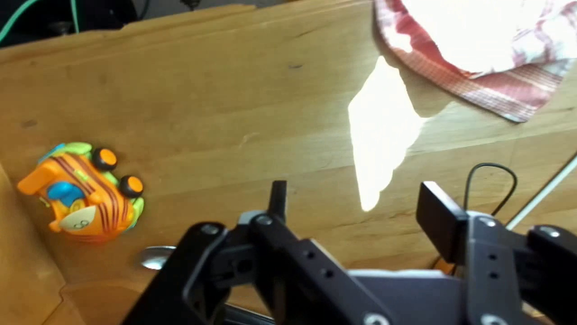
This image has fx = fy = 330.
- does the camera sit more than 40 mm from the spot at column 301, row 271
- yep
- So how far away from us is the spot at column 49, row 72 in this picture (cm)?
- The spot at column 49, row 72 has a depth from the camera of 36.8 cm.
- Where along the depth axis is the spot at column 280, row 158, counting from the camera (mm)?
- The estimated depth of the spot at column 280, row 158 from the camera is 402 mm.
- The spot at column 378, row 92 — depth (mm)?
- Looking through the camera, the spot at column 378, row 92 is about 372 mm away.
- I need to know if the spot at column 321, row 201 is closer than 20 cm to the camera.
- nope
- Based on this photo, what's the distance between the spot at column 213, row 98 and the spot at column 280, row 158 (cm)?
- Taking depth into account, the spot at column 213, row 98 and the spot at column 280, row 158 are 10.5 cm apart.
